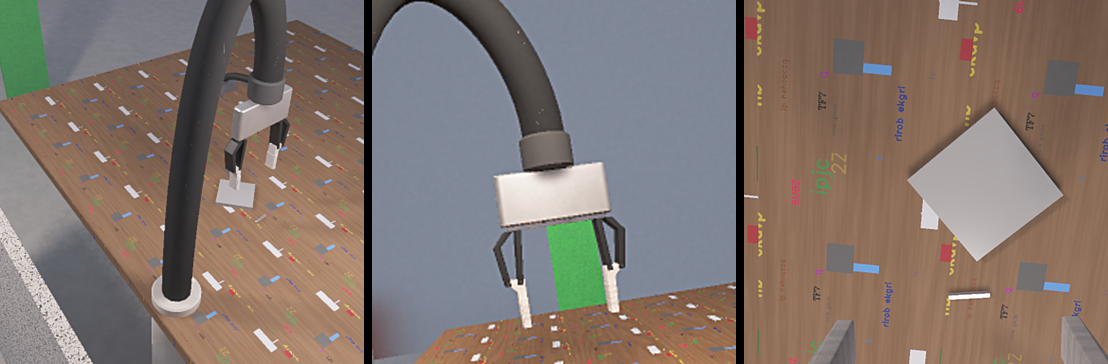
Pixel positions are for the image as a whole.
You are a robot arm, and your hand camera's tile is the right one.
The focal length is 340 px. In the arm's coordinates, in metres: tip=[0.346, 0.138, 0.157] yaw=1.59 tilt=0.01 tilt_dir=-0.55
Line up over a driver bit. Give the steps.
Driver bit: at (969, 295)
Going straight down, the gripper lands at: (957, 255)
Gap right in the image ≈ 0.008 m
Gap up in the image ≈ -0.031 m
Image right, in the arm's axes = (cos(yaw), sin(yaw)) = (cos(1.59), sin(1.59)) = (-0.019, 1.000)
Image up, in the arm's axes = (-sin(yaw), cos(yaw)) = (-1.000, -0.019)
Move = gap right × image right + gap up × image up = 0.008 × (-0.019, 1.000) + (-0.031) × (-1.000, -0.019) = (0.031, 0.009) m
New position = tip + move = (0.346, 0.138) + (0.031, 0.009) = (0.377, 0.147) m
Distance to move = √(0.031² + 0.009²) = 0.032 m
Already lined up (within 0.02 m)? 0.032 ≥ 0.02, so no
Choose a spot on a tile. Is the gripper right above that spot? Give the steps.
Tile: at (985, 185)
Going straight down, the gripper lands at: (957, 255)
Gap right in the image ≈ 0.021 m
Gap up in the image ≈ 0.057 m
Image right, in the arm's axes = (cos(yaw), sin(yaw)) = (cos(1.59), sin(1.59)) = (-0.019, 1.000)
Image up, in the arm's axes = (-sin(yaw), cos(yaw)) = (-1.000, -0.019)
Move = gap right × image right + gap up × image up = 0.021 × (-0.019, 1.000) + 0.057 × (-1.000, -0.019) = (-0.057, 0.020) m
New position = tip + move = (0.346, 0.138) + (-0.057, 0.020) = (0.289, 0.158) m
Distance to move = √((-0.057)² + 0.020²) = 0.060 m
Lined up (within 0.02 m)? 0.060 ≥ 0.02, so no
